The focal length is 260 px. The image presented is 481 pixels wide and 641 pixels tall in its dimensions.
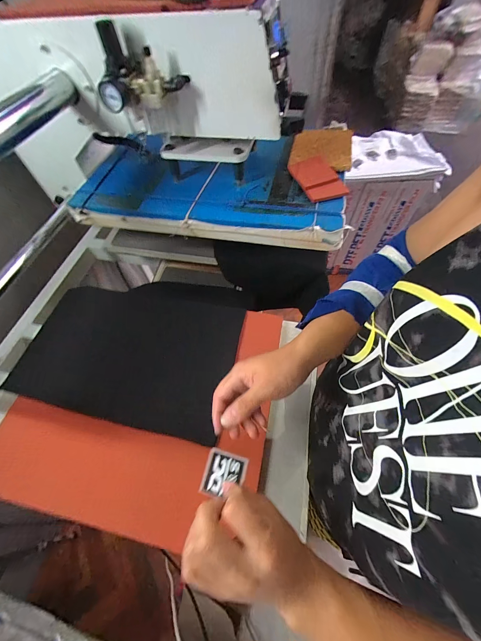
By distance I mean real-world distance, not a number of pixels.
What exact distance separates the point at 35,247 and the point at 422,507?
824 millimetres

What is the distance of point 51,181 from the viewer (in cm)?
67.1

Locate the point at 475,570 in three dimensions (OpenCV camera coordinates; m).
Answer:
(0.129, 0.137, 0.143)

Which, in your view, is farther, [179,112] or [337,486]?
[179,112]

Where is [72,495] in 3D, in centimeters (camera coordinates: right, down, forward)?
(-25.4, 26.4, 38.6)

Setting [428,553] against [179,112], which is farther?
[179,112]

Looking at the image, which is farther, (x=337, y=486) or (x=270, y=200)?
(x=270, y=200)

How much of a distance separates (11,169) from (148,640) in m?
1.678

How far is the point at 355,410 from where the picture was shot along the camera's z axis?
0.937 ft

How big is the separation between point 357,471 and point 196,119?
0.606 meters

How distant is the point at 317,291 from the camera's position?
707 mm

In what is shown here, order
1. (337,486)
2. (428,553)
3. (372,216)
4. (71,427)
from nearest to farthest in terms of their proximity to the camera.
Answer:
(428,553) → (337,486) → (71,427) → (372,216)

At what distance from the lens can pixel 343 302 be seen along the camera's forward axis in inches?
12.94

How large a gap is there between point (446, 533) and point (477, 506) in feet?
0.106

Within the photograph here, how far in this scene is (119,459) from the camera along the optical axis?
0.416 metres

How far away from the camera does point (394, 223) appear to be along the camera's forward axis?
56.20 inches

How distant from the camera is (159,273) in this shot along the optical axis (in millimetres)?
749

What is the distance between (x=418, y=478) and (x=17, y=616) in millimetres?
661

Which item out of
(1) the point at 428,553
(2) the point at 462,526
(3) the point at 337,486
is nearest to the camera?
(2) the point at 462,526

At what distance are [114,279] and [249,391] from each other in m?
1.086

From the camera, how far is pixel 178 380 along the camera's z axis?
63.6cm

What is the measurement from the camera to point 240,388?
0.308m

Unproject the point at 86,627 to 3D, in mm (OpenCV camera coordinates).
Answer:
(-573, 1139, 954)
